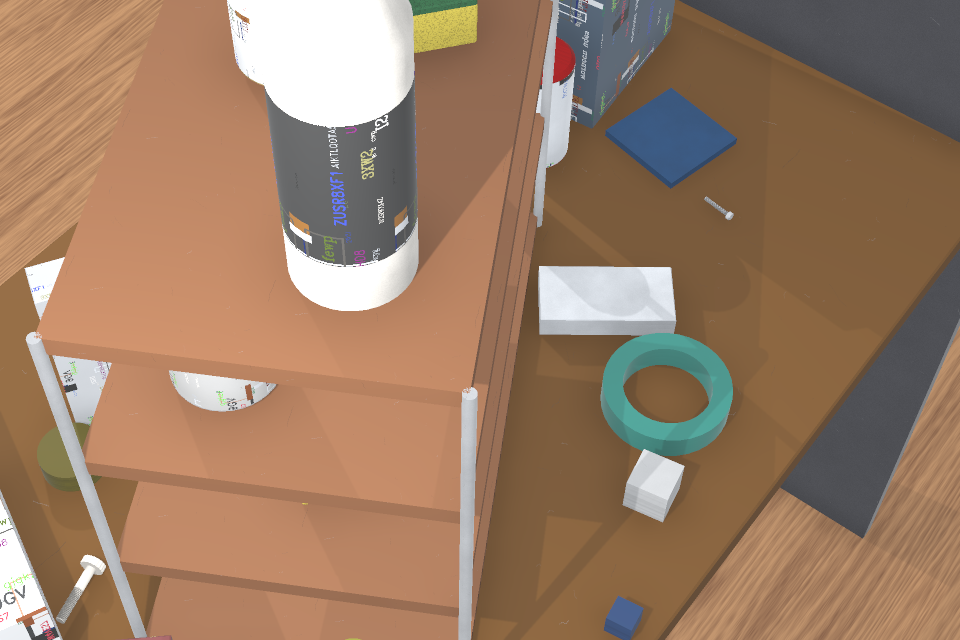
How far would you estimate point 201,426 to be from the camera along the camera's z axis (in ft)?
3.262

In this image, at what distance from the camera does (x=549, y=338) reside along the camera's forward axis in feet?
4.532

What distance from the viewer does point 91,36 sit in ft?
8.629

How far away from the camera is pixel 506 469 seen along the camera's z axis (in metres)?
1.301

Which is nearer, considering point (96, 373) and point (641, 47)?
point (96, 373)

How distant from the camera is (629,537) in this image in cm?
126.5

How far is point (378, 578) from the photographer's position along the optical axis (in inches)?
42.42

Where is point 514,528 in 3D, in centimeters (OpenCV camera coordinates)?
(2.8, 16.8, 126.8)

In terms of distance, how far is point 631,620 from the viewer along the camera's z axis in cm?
119.7

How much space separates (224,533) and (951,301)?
3.009 ft

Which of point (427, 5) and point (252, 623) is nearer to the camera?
point (427, 5)

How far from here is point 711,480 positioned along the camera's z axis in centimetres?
129.8

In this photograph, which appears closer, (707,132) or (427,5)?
(427,5)

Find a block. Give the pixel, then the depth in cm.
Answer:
(623, 619), 119.8 cm

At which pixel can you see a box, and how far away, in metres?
[605, 300], 1.379 metres

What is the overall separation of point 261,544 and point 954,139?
0.826m

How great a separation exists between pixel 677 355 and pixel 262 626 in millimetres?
422

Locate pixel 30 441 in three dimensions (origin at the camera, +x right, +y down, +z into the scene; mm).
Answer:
(-375, 101, 1309)

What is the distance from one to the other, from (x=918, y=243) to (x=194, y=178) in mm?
770
